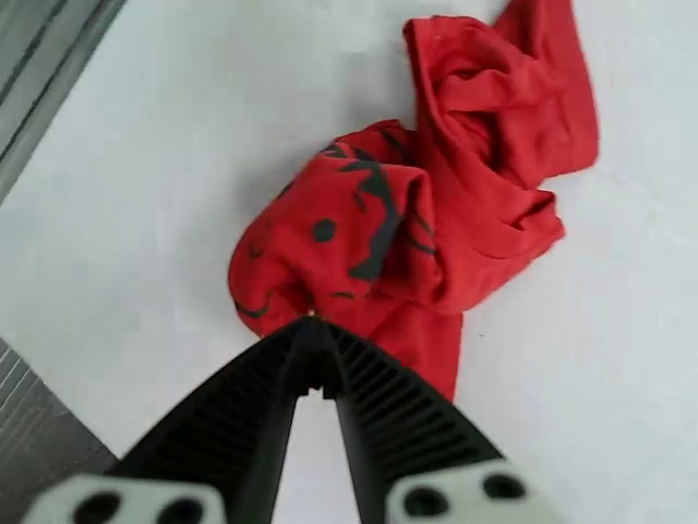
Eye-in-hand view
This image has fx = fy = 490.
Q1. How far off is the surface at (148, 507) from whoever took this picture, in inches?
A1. about 2.7 in

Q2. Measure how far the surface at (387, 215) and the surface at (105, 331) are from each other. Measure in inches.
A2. about 8.3 in

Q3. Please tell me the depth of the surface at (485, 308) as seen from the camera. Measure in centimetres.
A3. about 25.0 cm

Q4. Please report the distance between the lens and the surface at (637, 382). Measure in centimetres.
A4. about 23.4 cm

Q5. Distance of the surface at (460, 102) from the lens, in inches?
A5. about 8.7 in

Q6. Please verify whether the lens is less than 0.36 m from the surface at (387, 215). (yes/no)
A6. yes

